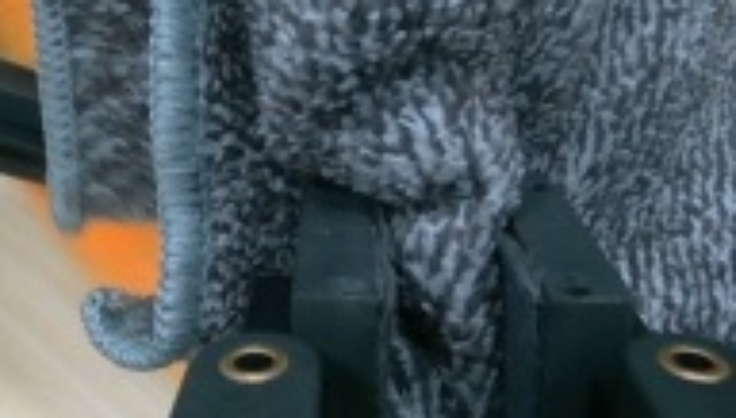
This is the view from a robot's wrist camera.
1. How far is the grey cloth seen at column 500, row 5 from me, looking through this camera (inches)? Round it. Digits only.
3
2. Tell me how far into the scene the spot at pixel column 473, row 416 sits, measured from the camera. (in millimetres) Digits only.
86
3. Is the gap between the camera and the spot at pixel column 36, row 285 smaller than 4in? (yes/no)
No.
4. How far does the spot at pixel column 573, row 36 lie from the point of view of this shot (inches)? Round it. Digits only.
4
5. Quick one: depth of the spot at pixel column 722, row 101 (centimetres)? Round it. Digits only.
11
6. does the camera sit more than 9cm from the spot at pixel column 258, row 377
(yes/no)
No.
